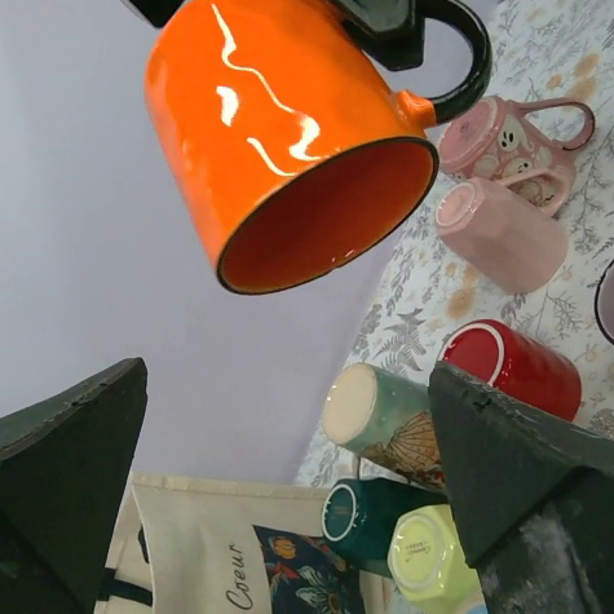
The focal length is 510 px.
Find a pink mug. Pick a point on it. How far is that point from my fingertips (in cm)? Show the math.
Where the fingertips would meet: at (285, 374), depth ≈ 14.9 cm
Pink mug: at (512, 239), depth ≈ 45.3 cm
Forward = object depth - fingertip depth = 45.3 - 14.9 = 30.4 cm
Right of the fingertips ≈ 20.1 cm
Down from the fingertips ≈ -8.1 cm
Distance = sqrt(forward^2 + right^2 + down^2) = sqrt(30.4^2 + 20.1^2 + (-8.1)^2) = 37.3 cm
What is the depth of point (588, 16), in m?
0.592
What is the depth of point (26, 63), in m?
0.548
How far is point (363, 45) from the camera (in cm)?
18.7
